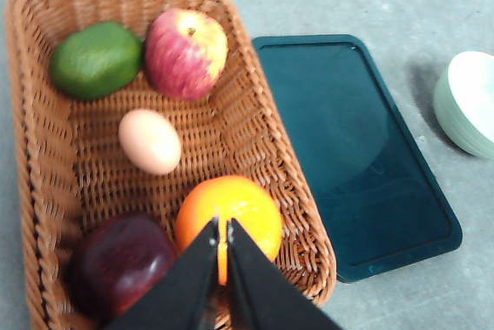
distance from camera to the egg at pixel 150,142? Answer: 30.1 centimetres
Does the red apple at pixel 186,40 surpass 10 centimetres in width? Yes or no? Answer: No
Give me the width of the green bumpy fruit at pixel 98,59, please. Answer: 5.2 centimetres
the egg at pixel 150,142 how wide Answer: 5.7 centimetres
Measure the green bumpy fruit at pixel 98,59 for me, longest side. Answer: 7.8 centimetres
